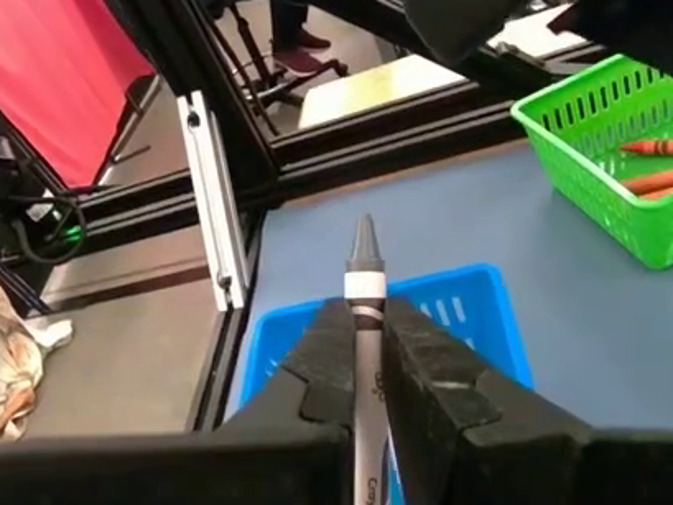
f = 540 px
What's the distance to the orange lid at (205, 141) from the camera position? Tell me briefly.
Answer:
I can't spot any orange lid.
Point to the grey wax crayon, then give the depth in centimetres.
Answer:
(366, 300), 10.2 centimetres
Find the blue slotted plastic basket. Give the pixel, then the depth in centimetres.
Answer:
(466, 301), 23.4 centimetres
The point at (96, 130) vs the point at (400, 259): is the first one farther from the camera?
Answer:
Yes.
